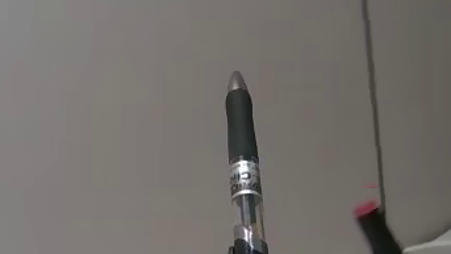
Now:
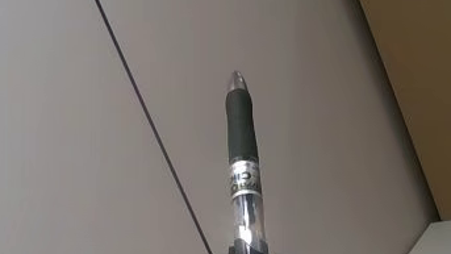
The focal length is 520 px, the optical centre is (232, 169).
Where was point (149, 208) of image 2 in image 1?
[331, 22]
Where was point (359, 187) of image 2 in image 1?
out of view
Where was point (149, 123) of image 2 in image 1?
out of view
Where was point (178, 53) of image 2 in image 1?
out of view
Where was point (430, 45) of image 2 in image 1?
out of view
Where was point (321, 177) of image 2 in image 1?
out of view
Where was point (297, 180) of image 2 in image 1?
out of view
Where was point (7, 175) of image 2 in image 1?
out of view
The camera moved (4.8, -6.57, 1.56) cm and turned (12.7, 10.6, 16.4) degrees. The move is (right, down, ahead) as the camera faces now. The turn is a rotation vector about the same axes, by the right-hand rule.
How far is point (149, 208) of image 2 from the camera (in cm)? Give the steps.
Match in image 1: (331, 22)
Lens distortion: small
With the camera's turn undone = (331, 22) rotated by (-12.7, -10.6, -16.4) degrees = (206, 134)
Disparity in y = 134 - 208 = -74 px
Pixels from centre = 134 - 169 = -35 px
Depth = (focal length * move down - pixels from centre * move ahead) / disparity = (520 * (-6.57) - (-35) * 1.56) / (-74) = (-3416.4 - (-54.6)) / (-74) = -3361.8 / (-74) = 45.4 cm
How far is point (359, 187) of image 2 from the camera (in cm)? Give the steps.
Match in image 1: out of view, so can't triangulate
Depth by eye ≈ 69.5 cm
